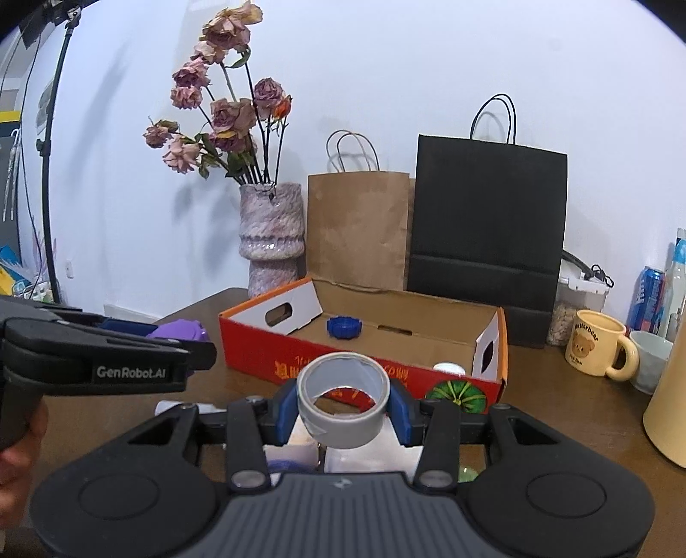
Distance of the surface at x=119, y=192 from the lens? A rough figure will do.
Answer: 86 centimetres
Who's closer to the camera, the surface at x=558, y=422 or the surface at x=577, y=354?
Answer: the surface at x=558, y=422
Need the farther of the surface at x=401, y=55 and the surface at x=555, y=394 from the camera.
Answer: the surface at x=401, y=55
Distance between the surface at x=555, y=394 and the surface at x=494, y=480 please
A rough figure will do.
Answer: 39 centimetres
Which would the camera see as farther away: the surface at x=494, y=480 or the surface at x=412, y=137?
Answer: the surface at x=412, y=137
what is distance between the surface at x=401, y=55 and the surface at x=412, y=137
A rough figure will do.
Answer: 19 centimetres
